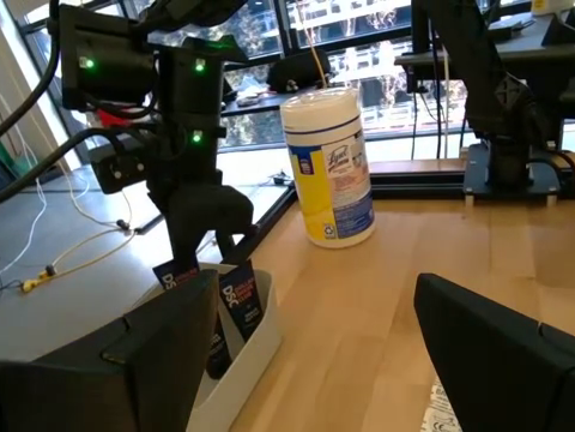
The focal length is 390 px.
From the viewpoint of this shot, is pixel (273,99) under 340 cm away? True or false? True
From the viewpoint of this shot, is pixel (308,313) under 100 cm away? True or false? True
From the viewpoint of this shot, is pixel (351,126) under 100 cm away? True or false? True
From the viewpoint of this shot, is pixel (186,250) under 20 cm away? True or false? False
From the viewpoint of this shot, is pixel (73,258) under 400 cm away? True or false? True
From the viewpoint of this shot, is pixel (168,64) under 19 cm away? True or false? False
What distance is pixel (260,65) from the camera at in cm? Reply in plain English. Along the camera's viewing axis, pixel (260,65) is 344.4 cm out.
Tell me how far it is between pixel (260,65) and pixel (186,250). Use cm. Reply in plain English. Pixel (260,65) and pixel (186,250) are 335.8 cm apart.
